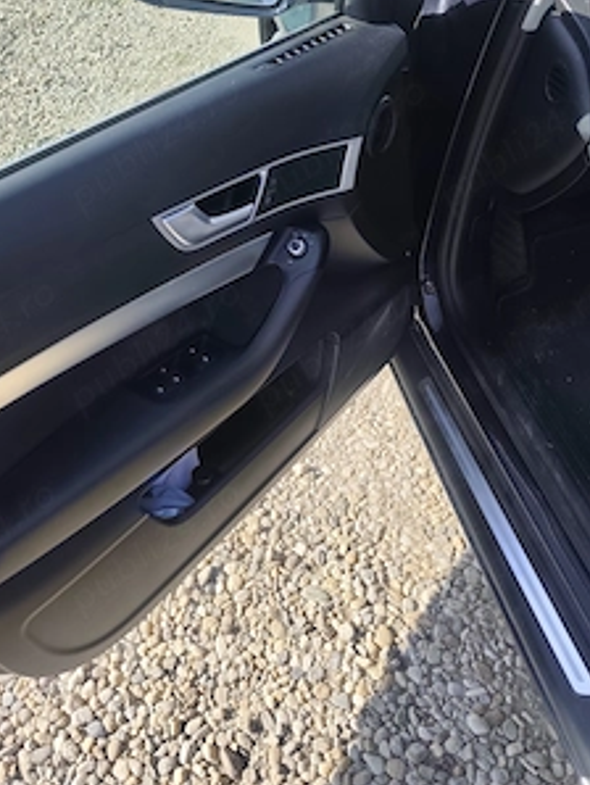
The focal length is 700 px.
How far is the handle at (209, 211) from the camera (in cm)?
69.8
